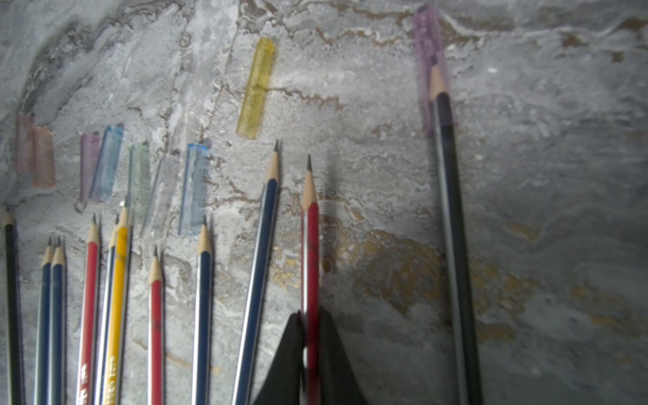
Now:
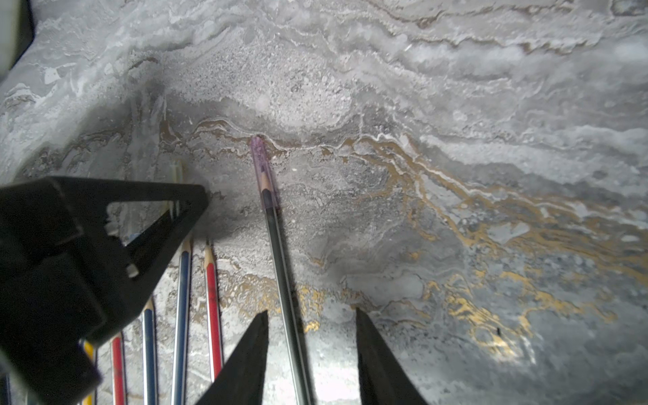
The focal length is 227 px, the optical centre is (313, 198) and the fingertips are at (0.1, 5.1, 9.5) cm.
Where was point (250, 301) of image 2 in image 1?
[376, 271]
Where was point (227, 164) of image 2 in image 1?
[355, 56]
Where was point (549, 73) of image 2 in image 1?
out of view
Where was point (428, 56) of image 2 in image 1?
out of view
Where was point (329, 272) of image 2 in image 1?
[548, 252]
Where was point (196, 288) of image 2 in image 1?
[282, 235]
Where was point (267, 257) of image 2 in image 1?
[417, 210]
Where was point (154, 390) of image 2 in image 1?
[205, 360]
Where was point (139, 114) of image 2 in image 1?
out of view
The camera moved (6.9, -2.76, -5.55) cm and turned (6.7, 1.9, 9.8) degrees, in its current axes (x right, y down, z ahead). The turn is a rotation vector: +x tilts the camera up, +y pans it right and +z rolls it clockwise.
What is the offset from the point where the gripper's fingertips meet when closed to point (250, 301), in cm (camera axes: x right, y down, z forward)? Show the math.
Same point in image 1: (376, 271)
Lens distortion: small
Without the rotation = (376, 271) rotated by (-6.7, -1.9, -9.8) degrees = (385, 289)
Disparity in x = 385 - 250 = 135 px
Pixels from centre = 385 - 313 = 72 px
Depth = (focal length × move right - pixels from centre × move ahead) / disparity = (227 × 6.9 - 72 × (-5.55)) / 135 = (1566.3 - (-399.6)) / 135 = 1965.9 / 135 = 14.6 cm
Right of the camera ≈ -4.1 cm
Down from the camera ≈ 6.2 cm
From the fingertips = (right, down, depth) - fingertips = (-4.1, 6.2, 14.6) - (0.1, 5.1, 9.5) = (-4.2, 1.1, 5.1) cm
Is that point where the fingertips would close? no
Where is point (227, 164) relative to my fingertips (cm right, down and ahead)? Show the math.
Same point in image 1: (355, 56)
Lens distortion: small
Without the rotation = (355, 56) rotated by (-6.7, -1.9, -9.8) degrees = (324, 87)
Disparity in x = 324 - 227 = 97 px
Pixels from centre = 324 - 313 = 11 px
Depth = (focal length × move right - pixels from centre × move ahead) / disparity = (227 × 6.9 - 11 × (-5.55)) / 97 = (1566.3 - (-61.05)) / 97 = 1627.35 / 97 = 16.8 cm
Right of the camera ≈ -6.3 cm
Down from the camera ≈ -2.3 cm
From the fingertips = (right, down, depth) - fingertips = (-6.3, -2.3, 16.8) - (0.1, 5.1, 9.5) = (-6.4, -7.4, 7.3) cm
Is that point where the fingertips would close? no
